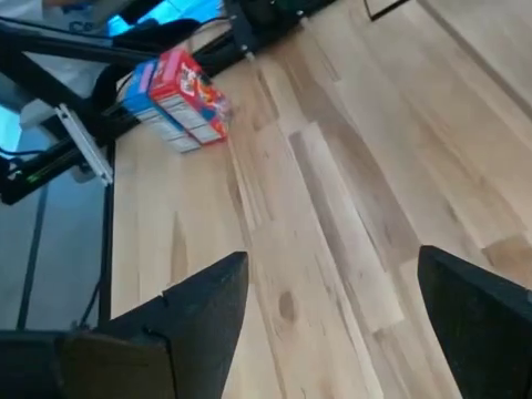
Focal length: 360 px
I'm the arm. In my wrist camera, how far is the red cereal box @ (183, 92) above or below where I'm pointing? A rough figure will do. Answer: 22 millimeters up
L/R offset to the red cereal box from the tips? A rough figure will do. Answer: 162 millimeters to the left
How far forward of the tool tip is the red cereal box, along the tool axis? A rough figure will do. Answer: about 395 millimeters
